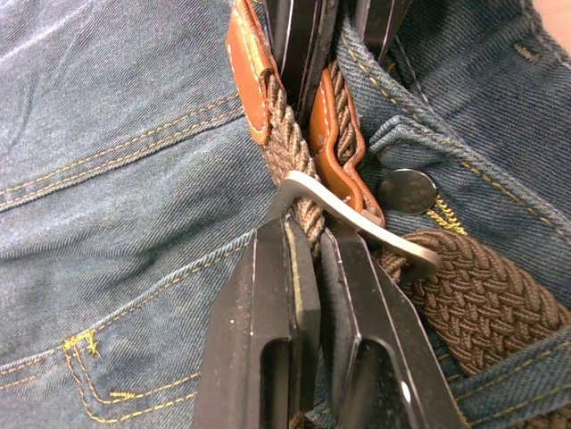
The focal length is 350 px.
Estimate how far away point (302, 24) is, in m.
0.083
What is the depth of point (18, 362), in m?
0.136
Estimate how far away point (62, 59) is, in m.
0.161
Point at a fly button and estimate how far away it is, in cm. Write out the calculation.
Pixel: (407, 191)
Edges: (379, 184), (435, 198)
Size in the image = √((435 − 379)² + (198 − 184)²) = 58 px
Physical size ≈ 1.5 cm
Depth = focal length × physical size ÷ size in the image = 350 × 1.5 ÷ 58 = 9.1 cm
